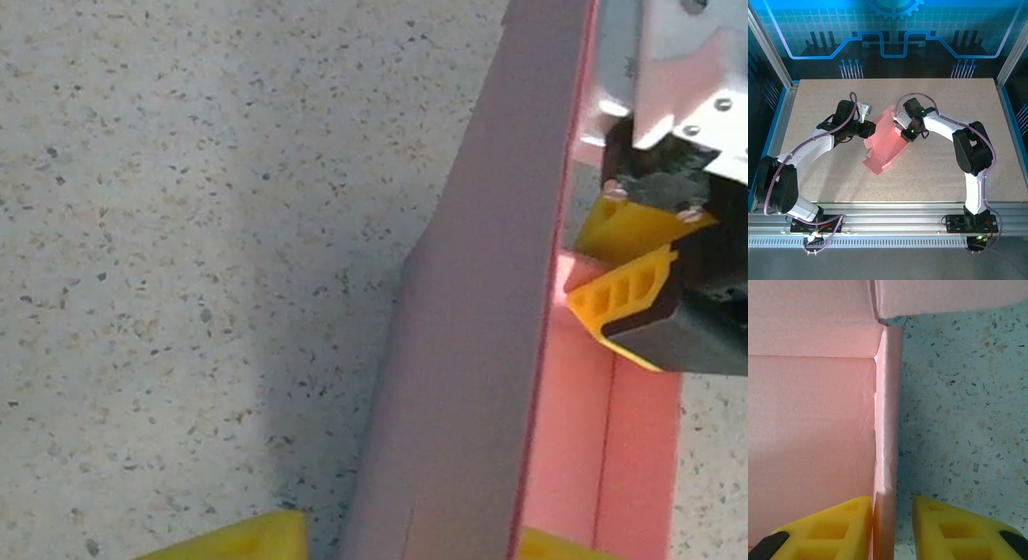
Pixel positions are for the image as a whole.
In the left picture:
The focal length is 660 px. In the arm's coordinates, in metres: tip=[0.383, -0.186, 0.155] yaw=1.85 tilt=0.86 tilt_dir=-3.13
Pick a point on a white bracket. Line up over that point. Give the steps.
White bracket: at (739, 106)
Going straight down, the gripper lands at: (258, 543)
Error right in the image ≈ 0.074 m
Error up in the image ≈ 0.085 m
Image right, in the arm's axes = (cos(yaw), sin(yaw)) = (cos(1.85), sin(1.85)) = (-0.276, 0.961)
Image up, in the arm's axes = (-sin(yaw), cos(yaw)) = (-0.961, -0.276)
Move = error right × image right + error up × image up = 0.074 × (-0.276, 0.961) + 0.085 × (-0.961, -0.276) = (-0.102, 0.048) m
New position = tip + move = (0.383, -0.186) + (-0.102, 0.048) = (0.281, -0.138) m
Length of the move = √((-0.102)² + 0.048²) = 0.113 m
Already lined up (within 0.02 m)? 0.113 ≥ 0.02, so no
